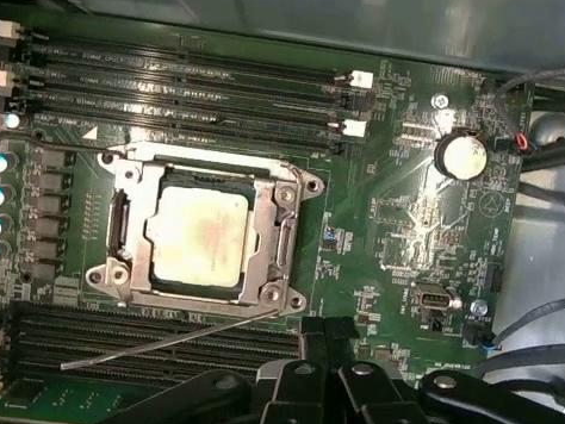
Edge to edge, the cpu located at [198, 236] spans 0.046 metres.
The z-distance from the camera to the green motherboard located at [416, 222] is 0.225 metres.
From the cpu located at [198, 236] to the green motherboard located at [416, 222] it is 0.102 metres.
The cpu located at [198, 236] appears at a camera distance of 0.213 metres.
